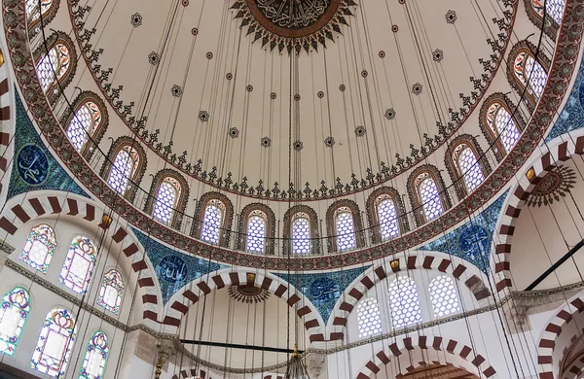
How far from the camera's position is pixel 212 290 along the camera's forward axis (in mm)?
13094

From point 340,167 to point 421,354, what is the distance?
595cm

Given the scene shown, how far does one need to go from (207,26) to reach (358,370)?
976cm

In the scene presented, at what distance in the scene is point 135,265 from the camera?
11.9 m

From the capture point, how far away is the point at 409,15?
13422mm

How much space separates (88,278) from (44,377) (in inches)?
89.6

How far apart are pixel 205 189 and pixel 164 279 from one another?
10.4 ft

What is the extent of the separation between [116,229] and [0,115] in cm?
356

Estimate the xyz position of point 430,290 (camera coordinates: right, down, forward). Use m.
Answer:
(3.30, 2.39, 12.09)

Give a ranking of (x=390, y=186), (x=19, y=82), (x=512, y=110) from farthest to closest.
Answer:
(x=390, y=186) → (x=512, y=110) → (x=19, y=82)

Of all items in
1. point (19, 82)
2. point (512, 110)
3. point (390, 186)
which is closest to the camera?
point (19, 82)

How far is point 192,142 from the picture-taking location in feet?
48.1

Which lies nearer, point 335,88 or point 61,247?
point 61,247

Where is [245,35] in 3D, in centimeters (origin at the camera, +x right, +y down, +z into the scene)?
(-132, -441, 1455)

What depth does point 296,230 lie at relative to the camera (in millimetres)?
14609

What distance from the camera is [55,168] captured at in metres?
10.6

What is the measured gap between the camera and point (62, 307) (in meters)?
10.2

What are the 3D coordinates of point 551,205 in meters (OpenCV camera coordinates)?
(5.74, 0.36, 11.26)

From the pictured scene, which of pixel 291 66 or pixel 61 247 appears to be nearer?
pixel 61 247

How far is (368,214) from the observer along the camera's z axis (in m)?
14.3

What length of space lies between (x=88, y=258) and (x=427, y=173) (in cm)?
876

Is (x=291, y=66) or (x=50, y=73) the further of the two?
(x=291, y=66)

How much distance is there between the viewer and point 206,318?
557 inches
